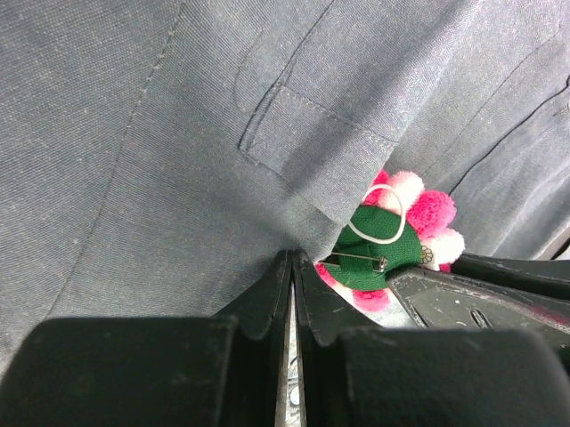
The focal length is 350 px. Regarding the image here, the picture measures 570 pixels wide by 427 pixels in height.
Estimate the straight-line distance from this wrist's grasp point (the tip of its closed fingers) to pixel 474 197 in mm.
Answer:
126

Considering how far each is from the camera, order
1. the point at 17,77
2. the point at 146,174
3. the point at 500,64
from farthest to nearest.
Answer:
the point at 500,64 → the point at 146,174 → the point at 17,77

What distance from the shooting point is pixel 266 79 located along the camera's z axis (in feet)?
0.332

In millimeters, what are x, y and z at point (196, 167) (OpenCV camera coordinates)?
(-27, -13, 100)

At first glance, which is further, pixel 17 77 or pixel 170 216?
pixel 170 216

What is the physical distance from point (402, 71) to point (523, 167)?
0.459 feet

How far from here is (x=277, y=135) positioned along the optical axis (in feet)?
0.360

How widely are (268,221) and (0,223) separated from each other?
0.074 metres

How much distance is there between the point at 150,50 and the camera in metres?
0.080

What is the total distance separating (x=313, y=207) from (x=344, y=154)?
0.074 feet

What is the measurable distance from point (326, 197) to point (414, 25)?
0.207ft

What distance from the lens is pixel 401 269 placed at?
14.0 centimetres

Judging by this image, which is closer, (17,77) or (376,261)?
(17,77)

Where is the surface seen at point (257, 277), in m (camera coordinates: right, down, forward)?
(-0.012, 0.024, 0.134)

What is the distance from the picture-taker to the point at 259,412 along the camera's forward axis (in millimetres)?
58

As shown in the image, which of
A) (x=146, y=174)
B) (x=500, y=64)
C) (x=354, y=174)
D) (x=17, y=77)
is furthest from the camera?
(x=500, y=64)

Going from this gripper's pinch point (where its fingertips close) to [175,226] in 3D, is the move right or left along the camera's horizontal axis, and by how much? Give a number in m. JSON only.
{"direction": "left", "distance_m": 0.036}

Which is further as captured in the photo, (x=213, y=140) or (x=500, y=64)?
(x=500, y=64)

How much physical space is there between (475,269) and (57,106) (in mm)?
156

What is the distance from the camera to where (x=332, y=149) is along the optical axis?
115 millimetres

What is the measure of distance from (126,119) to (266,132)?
40mm

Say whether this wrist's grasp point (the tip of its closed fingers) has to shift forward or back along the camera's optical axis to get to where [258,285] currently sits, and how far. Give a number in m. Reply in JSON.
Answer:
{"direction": "back", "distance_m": 0.045}

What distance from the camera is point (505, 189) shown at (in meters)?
0.211

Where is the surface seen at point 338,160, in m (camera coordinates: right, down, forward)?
(0.016, -0.018, 0.116)

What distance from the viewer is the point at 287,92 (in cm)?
10.6

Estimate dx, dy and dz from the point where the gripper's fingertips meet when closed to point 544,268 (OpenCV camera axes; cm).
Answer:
(11.2, 0.5, 0.3)

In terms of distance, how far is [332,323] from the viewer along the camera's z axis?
7.5 cm
